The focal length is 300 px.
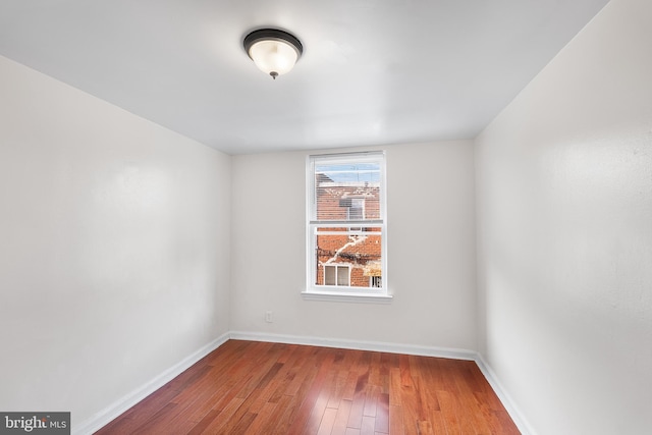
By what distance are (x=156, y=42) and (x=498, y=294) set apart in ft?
9.86

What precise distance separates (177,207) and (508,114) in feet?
10.0

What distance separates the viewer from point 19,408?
1701 mm

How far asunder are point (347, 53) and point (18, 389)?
2638 millimetres

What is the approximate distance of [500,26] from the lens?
1377 millimetres

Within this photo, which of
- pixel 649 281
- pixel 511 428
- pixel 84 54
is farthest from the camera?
pixel 511 428

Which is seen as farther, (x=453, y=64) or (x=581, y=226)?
(x=453, y=64)

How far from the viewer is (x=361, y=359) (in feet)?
10.6

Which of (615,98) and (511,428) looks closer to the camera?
(615,98)

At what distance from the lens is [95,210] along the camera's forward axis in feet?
7.02

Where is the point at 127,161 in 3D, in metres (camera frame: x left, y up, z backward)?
(1.61, 0.46, -2.41)

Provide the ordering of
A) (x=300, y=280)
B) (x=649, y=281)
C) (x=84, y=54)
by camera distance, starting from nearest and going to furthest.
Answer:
(x=649, y=281)
(x=84, y=54)
(x=300, y=280)

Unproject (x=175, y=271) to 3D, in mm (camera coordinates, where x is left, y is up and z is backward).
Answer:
(1491, -536, -2947)

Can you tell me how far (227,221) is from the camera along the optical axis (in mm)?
3863

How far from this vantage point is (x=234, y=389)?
2.63 meters

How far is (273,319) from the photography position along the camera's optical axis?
147 inches

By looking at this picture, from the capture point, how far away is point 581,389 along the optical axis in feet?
4.78

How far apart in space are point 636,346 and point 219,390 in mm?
2792

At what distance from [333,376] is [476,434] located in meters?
1.25

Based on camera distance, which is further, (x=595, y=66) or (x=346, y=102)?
(x=346, y=102)

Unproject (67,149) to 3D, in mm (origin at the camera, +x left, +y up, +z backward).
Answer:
(1709, 452, -1966)

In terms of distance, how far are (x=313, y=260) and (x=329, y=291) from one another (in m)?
0.44

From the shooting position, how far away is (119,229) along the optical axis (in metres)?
2.33
